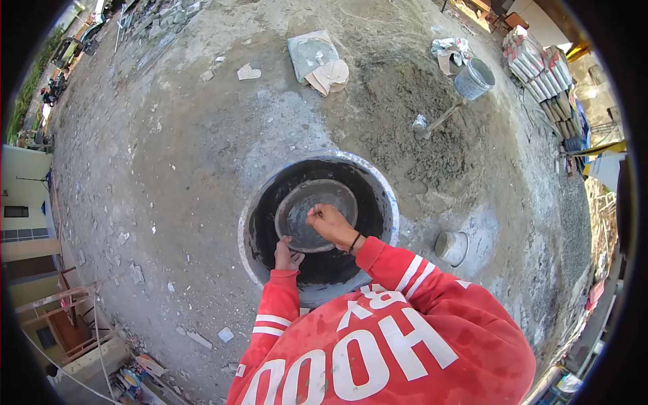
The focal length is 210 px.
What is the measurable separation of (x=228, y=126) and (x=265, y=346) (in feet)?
5.320

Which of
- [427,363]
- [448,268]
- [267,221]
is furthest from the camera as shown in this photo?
[448,268]

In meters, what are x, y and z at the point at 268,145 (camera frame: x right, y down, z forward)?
(-0.374, -0.485, 1.517)

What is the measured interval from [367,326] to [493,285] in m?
2.257

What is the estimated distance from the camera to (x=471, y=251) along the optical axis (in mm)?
1487

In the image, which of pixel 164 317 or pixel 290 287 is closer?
pixel 290 287

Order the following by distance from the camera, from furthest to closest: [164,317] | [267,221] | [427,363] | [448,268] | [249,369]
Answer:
[164,317] → [448,268] → [267,221] → [249,369] → [427,363]

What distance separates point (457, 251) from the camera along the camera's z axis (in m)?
1.243

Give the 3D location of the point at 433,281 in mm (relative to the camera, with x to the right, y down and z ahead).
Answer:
(220, 139, 331)

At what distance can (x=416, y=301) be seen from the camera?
1.152 feet

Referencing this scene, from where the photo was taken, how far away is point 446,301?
0.885 feet

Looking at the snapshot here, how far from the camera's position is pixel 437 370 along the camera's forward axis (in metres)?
0.141

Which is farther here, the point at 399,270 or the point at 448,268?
the point at 448,268

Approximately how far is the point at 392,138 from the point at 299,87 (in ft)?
2.875

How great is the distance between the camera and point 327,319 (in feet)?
1.216

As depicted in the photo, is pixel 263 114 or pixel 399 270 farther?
pixel 263 114

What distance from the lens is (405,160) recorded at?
1.461m

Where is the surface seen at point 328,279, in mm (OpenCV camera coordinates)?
(44, 292, 819)

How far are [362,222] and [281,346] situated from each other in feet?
2.353

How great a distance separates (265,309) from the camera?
461mm

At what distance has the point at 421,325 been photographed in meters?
0.210

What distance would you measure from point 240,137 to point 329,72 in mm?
882

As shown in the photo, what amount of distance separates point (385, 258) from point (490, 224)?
1.931m
